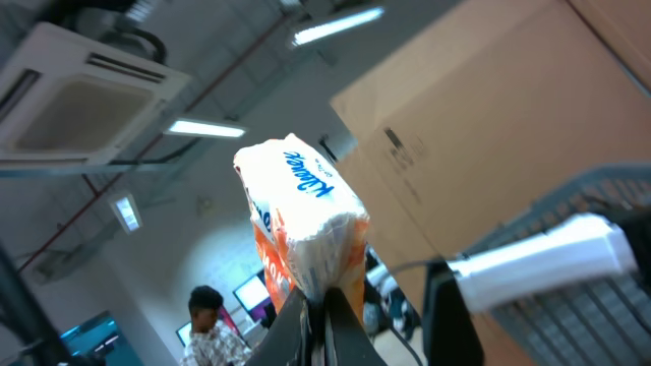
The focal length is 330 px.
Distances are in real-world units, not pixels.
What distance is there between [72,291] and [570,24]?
6399 millimetres

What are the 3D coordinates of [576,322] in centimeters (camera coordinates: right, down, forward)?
(43.5, 24.2, 56.0)

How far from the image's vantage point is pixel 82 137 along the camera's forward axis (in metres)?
3.006

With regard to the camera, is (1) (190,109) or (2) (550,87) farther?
(1) (190,109)

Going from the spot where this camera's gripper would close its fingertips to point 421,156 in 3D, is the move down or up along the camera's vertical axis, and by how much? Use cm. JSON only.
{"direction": "up", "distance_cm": 11.5}

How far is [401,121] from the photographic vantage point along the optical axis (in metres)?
1.041

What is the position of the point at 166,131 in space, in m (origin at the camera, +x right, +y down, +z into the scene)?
(-1.840, -0.589, 3.867)

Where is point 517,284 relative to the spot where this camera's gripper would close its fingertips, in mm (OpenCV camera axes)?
(228, 85, 288)

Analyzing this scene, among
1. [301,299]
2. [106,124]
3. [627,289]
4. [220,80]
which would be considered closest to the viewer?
[301,299]

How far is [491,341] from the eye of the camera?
87.0 centimetres

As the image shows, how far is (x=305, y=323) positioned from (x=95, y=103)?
10.952 feet

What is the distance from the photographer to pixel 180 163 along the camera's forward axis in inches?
184.44

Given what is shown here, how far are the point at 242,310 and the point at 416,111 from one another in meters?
3.820

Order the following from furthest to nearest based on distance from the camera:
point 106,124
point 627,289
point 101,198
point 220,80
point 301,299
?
point 101,198, point 220,80, point 106,124, point 627,289, point 301,299

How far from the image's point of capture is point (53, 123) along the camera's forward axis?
2675mm

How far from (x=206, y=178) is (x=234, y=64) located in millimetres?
1614

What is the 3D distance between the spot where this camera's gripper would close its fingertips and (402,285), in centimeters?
98.7

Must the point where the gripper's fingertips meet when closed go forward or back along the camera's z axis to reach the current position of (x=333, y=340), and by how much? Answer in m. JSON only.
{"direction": "back", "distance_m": 0.031}

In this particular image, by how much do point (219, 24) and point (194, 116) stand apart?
3.914ft

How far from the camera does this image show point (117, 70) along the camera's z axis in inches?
100.98

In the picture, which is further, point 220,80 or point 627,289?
point 220,80

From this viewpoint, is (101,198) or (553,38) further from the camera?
(101,198)

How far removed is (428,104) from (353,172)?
1.033ft

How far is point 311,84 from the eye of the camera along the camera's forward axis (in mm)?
4042

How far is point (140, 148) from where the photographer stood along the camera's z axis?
421.2cm

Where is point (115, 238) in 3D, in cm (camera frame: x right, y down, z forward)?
(-311.7, 85.4, 492.4)

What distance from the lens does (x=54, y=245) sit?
4.526 m
